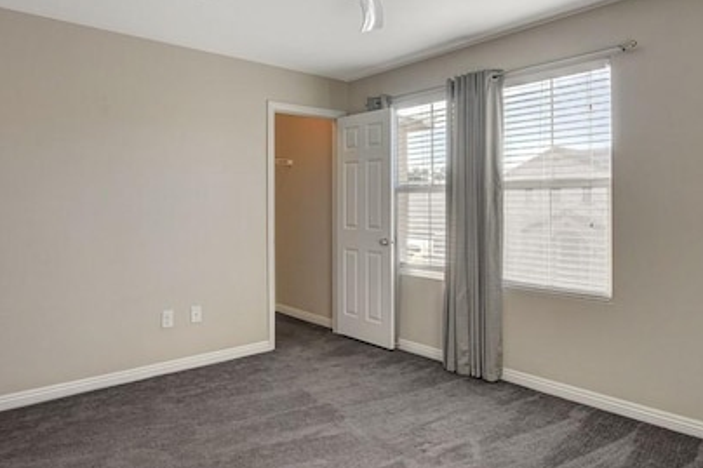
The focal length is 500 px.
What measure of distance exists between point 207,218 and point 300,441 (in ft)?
6.54

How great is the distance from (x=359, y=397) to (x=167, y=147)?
7.58 feet

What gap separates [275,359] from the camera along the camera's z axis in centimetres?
422

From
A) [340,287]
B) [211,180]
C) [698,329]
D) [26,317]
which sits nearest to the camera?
[698,329]

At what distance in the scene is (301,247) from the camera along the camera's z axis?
5.57 metres

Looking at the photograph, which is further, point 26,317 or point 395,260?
point 395,260

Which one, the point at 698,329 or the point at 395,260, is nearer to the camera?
the point at 698,329

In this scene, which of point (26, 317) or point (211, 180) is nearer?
point (26, 317)

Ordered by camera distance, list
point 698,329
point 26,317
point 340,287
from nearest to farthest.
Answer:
point 698,329
point 26,317
point 340,287

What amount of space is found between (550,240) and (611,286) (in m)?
0.47

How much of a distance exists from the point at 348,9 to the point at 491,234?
5.97 feet

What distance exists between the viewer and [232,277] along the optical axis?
4.25 m

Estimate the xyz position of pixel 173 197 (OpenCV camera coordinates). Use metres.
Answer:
(-1.38, -0.29, 3.88)

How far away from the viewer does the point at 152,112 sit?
3.73 m

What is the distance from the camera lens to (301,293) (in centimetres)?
563

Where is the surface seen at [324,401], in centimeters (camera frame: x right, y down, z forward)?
(-17, 107, 333)

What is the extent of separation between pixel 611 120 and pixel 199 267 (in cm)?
315

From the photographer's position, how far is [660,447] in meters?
2.68

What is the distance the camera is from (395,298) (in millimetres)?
4441

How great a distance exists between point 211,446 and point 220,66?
285 cm

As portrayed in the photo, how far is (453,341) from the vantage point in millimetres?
3846

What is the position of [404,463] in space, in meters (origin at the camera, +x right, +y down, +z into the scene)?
(0.26, 1.11, 2.54)

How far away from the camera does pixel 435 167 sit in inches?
163
